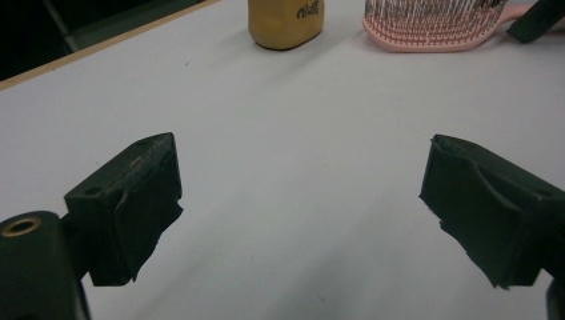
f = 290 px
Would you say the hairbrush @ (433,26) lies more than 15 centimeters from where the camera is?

yes

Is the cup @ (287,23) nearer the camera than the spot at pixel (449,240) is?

no

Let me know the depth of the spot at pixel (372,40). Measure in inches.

11.7 inches

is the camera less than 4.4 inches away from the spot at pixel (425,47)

no

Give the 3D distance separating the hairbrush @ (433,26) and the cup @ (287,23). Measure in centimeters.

13.6 centimeters

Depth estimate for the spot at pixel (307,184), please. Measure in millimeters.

171 millimeters

